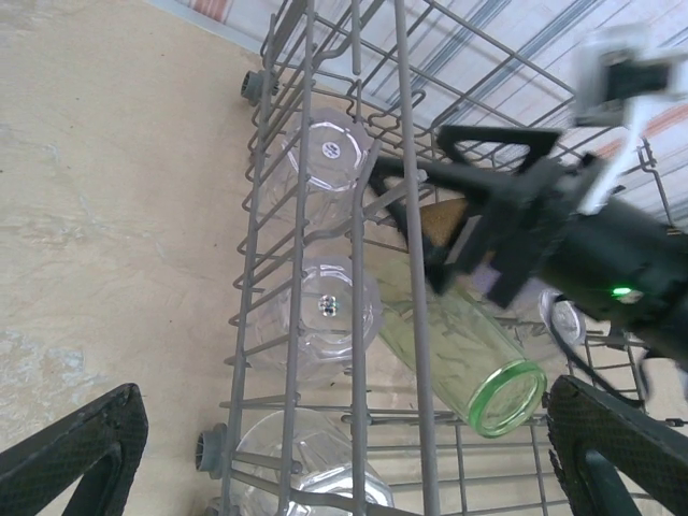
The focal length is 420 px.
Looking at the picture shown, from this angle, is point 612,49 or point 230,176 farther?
point 230,176

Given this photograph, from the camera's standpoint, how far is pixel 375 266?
441 mm

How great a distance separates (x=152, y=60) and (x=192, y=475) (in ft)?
1.19

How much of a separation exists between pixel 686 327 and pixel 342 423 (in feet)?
0.84

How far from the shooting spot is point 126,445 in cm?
8.7

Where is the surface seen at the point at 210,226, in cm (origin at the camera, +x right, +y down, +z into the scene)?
(-11.4, -2.5, 36.7)

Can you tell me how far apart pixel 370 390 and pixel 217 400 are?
0.468ft

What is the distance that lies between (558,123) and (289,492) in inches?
24.79

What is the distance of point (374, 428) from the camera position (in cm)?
38.0

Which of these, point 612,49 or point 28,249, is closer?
point 612,49

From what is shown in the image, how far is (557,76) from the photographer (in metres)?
0.54

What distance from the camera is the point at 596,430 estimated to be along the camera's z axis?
0.08 metres

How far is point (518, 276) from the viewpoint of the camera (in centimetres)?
19.8

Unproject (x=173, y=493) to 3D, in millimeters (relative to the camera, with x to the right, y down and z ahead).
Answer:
(-115, 165, 286)

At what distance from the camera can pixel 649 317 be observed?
0.20 meters

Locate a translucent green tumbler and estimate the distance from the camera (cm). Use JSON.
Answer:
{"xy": [473, 356], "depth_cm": 28.4}

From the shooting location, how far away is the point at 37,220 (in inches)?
11.80

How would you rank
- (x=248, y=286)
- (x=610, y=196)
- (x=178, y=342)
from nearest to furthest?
(x=610, y=196) < (x=248, y=286) < (x=178, y=342)
